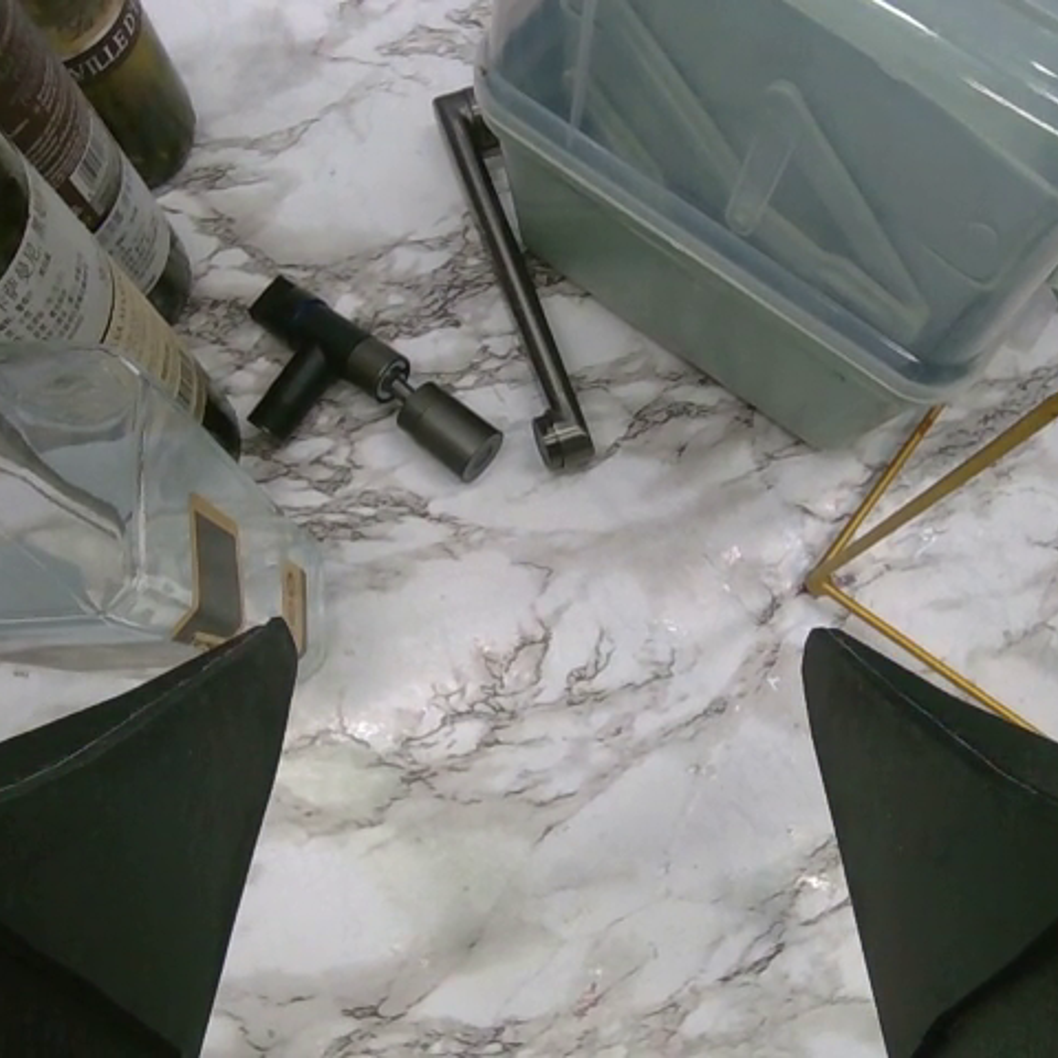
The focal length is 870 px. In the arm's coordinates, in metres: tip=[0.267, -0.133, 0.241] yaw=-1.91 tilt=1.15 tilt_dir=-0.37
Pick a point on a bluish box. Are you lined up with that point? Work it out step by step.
Bluish box: at (845, 197)
Going straight down, the gripper lands at: (538, 730)
Error right in the picture ≈ 0.090 m
Error up in the picture ≈ 0.150 m
Picture right, in the arm's axes = (cos(yaw), sin(yaw)) = (cos(-1.91), sin(-1.91)) = (-0.333, -0.943)
Picture up, in the arm's axes = (-sin(yaw), cos(yaw)) = (0.943, -0.333)
Move = error right × picture right + error up × picture up = 0.090 × (-0.333, -0.943) + 0.150 × (0.943, -0.333) = (0.111, -0.135) m
Goal = tip + move = (0.267, -0.133) + (0.111, -0.135) = (0.378, -0.268) m
Distance to move = √(0.111² + (-0.135)²) = 0.175 m
Lined up (within 0.02 m)? 0.175 ≥ 0.02, so no
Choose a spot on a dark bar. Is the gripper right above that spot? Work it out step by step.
Dark bar: at (514, 263)
Going straight down, the gripper lands at: (538, 730)
Error right in the picture ≈ -0.014 m
Error up in the picture ≈ 0.205 m
Picture right, in the arm's axes = (cos(yaw), sin(yaw)) = (cos(-1.91), sin(-1.91)) = (-0.333, -0.943)
Picture up, in the arm's axes = (-sin(yaw), cos(yaw)) = (0.943, -0.333)
Move = error right × picture right + error up × picture up = -0.014 × (-0.333, -0.943) + 0.205 × (0.943, -0.333) = (0.198, -0.055) m
Goal = tip + move = (0.267, -0.133) + (0.198, -0.055) = (0.465, -0.188) m
Distance to move = √(0.198² + (-0.055)²) = 0.205 m
Lined up (within 0.02 m)? 0.205 ≥ 0.02, so no
